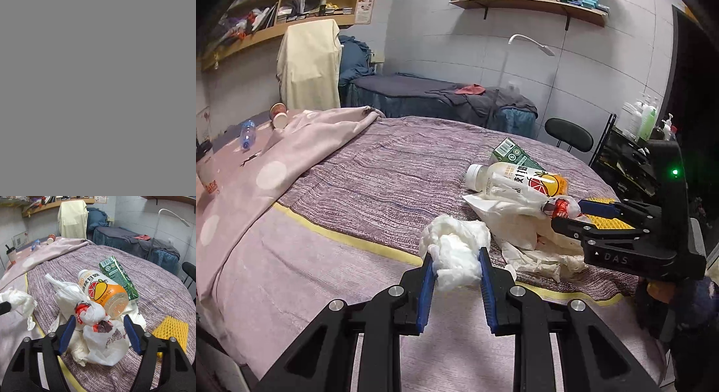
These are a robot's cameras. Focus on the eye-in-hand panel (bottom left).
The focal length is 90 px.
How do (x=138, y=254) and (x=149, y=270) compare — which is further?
(x=138, y=254)

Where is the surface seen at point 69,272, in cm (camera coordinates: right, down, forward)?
(-9.9, -7.4, 30.8)

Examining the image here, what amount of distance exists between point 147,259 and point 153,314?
629 mm

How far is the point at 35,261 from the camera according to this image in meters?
0.379

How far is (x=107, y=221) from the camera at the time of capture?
201.7 cm

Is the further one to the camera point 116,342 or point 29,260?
point 29,260

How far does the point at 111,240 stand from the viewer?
1002 mm

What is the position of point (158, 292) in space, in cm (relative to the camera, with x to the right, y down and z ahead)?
(16.3, -0.3, 21.2)

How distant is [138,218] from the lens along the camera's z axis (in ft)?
4.063

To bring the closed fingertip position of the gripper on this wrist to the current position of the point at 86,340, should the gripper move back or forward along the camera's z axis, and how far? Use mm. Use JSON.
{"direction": "back", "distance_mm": 35}

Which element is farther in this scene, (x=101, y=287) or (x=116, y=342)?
(x=101, y=287)

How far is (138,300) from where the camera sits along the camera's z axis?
216 mm

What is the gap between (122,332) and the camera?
0.117 meters

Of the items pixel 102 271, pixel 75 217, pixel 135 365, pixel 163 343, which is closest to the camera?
pixel 163 343

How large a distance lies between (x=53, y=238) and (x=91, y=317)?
38.10 inches

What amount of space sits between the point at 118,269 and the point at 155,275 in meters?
0.167

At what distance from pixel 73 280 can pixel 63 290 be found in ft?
0.422

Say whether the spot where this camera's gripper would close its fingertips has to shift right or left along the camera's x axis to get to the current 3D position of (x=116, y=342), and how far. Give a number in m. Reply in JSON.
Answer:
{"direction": "right", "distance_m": 0.020}

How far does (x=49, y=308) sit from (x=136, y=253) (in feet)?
2.407

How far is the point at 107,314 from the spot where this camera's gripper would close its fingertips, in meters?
0.012

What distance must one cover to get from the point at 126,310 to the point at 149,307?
69 millimetres

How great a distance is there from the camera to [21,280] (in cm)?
29.8

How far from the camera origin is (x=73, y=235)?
1.207m

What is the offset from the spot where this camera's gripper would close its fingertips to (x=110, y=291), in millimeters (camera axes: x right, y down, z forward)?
(13, -39, 0)

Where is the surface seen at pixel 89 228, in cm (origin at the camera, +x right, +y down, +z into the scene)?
(-18.6, -139.9, 163.4)

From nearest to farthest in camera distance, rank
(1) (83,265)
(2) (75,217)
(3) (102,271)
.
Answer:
(3) (102,271), (1) (83,265), (2) (75,217)

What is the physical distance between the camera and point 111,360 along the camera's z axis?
0.326 feet
